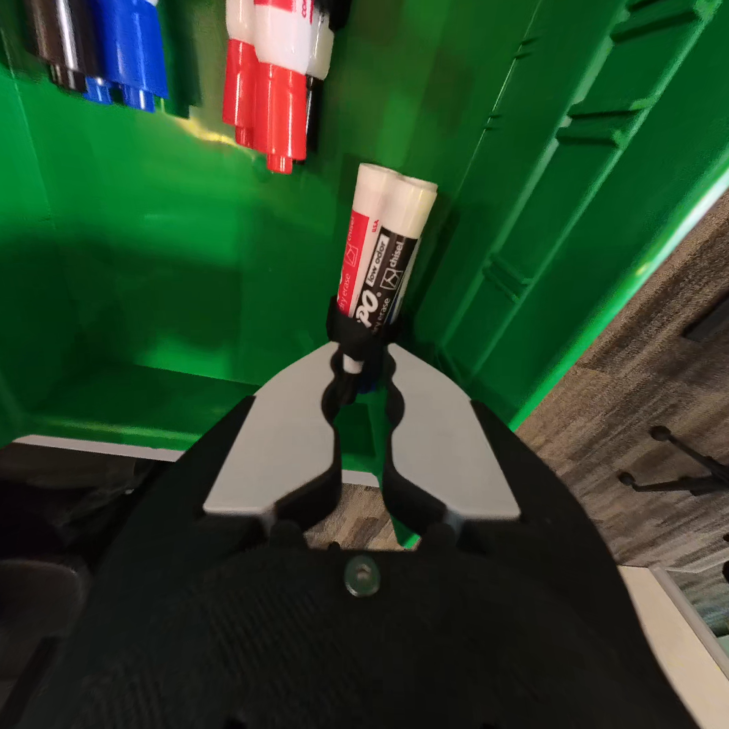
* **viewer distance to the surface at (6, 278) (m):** 0.13
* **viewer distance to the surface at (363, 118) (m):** 0.13
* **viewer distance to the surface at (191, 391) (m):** 0.19
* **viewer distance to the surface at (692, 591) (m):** 2.80
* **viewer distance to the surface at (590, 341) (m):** 0.08
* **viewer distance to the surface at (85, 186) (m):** 0.14
